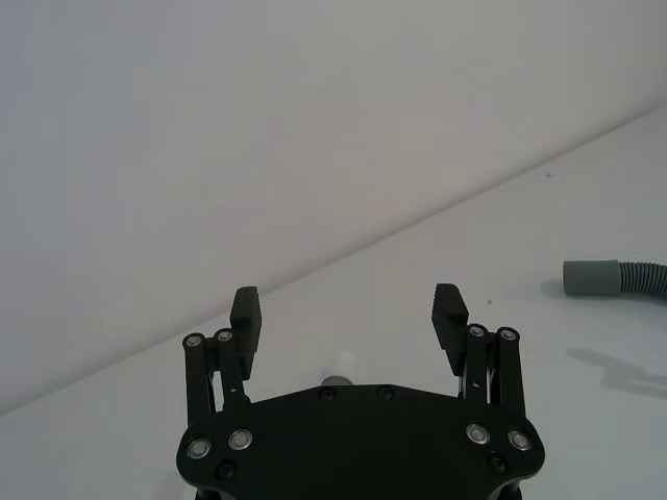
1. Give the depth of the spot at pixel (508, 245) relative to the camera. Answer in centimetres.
Its depth is about 46.6 centimeters.
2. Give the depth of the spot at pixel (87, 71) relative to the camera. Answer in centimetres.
Its depth is about 28.9 centimeters.
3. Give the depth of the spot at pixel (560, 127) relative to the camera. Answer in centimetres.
Its depth is about 64.5 centimeters.
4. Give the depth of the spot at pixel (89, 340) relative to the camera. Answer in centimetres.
Its depth is about 36.6 centimeters.
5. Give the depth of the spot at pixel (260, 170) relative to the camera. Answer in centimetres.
Its depth is about 40.6 centimeters.
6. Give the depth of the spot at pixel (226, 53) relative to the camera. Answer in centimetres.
Its depth is about 34.3 centimeters.
